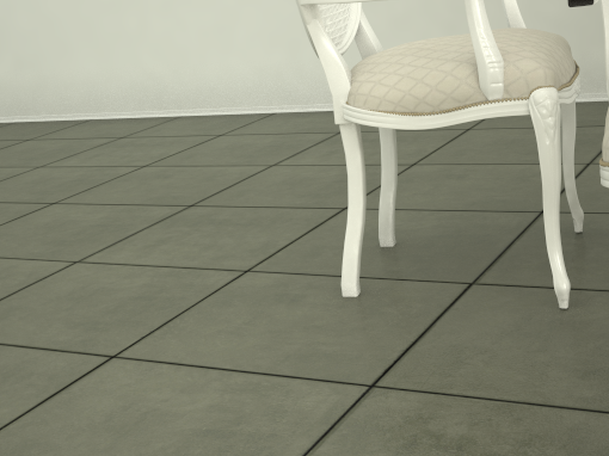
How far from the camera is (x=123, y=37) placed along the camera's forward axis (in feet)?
18.7

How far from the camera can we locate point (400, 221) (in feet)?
10.2

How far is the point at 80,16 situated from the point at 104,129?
0.75m

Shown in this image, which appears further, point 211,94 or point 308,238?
point 211,94

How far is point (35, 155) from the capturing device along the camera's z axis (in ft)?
16.3

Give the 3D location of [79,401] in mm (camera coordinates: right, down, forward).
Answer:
(-447, 344, 2100)

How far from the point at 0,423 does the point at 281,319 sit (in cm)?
68

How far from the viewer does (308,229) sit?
314cm

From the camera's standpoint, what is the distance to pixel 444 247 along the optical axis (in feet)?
9.24

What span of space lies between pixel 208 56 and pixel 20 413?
3.63 m

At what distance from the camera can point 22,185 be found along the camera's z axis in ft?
14.1

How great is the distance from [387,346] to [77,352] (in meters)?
0.70

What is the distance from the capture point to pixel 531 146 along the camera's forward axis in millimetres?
3892

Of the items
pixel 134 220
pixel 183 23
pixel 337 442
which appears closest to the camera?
pixel 337 442

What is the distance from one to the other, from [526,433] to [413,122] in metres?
0.78

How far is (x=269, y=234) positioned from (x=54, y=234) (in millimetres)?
774

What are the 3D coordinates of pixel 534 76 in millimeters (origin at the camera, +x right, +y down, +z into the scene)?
(473, -312, 2186)

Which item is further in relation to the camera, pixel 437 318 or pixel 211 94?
pixel 211 94

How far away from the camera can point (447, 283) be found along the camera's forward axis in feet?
8.33

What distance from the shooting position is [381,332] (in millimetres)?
2283

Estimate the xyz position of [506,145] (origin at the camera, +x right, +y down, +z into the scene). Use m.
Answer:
(0.75, -0.31, 3.96)

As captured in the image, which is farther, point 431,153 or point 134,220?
point 431,153

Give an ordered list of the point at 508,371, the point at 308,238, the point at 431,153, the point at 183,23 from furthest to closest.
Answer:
1. the point at 183,23
2. the point at 431,153
3. the point at 308,238
4. the point at 508,371
